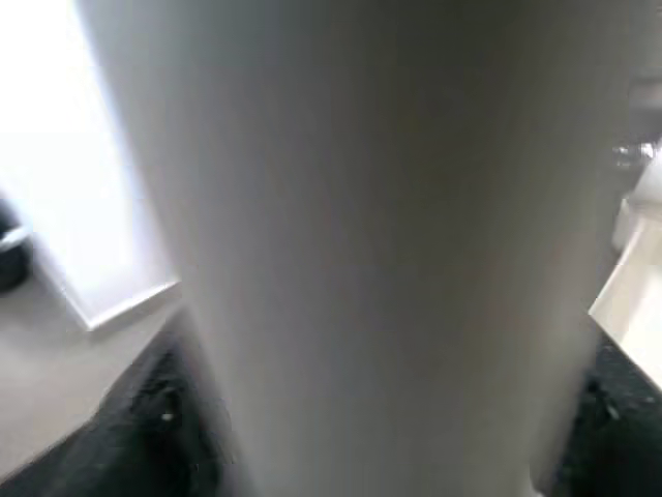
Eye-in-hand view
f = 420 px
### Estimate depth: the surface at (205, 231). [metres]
That's 0.05 metres.

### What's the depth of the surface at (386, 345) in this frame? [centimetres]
It's about 5 centimetres away.

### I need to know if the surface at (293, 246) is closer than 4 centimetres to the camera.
No

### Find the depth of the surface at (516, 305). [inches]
The surface at (516, 305) sits about 2 inches away.

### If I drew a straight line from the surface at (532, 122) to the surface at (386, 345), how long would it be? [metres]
Best guess: 0.03 metres.

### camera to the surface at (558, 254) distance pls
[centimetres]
Approximately 5 centimetres.

